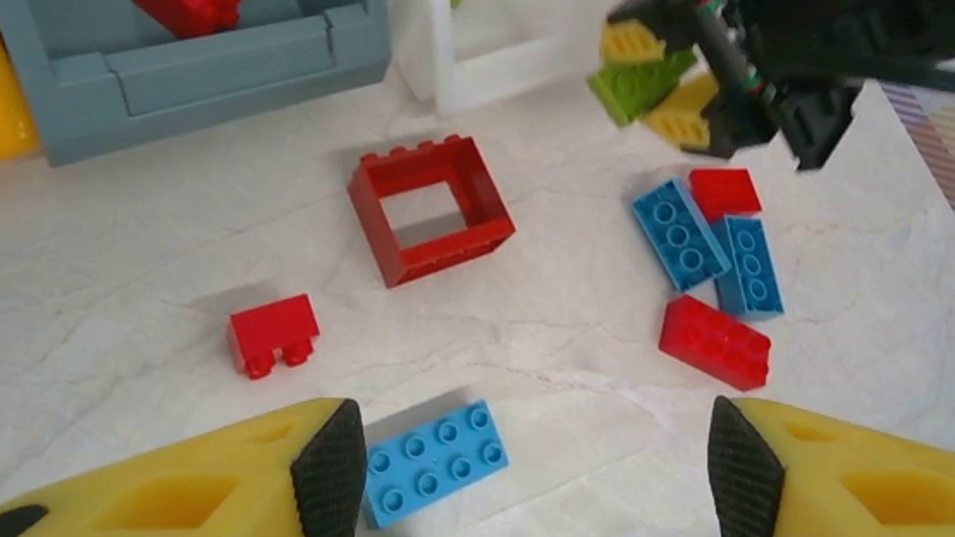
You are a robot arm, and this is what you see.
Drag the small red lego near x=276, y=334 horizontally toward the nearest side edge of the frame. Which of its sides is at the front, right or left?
Left.
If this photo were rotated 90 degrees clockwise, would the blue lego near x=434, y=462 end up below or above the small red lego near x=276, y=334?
Below.
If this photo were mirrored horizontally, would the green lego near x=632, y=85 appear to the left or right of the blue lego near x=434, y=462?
Left.
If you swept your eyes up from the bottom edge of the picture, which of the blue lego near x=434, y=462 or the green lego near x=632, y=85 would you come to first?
The blue lego.
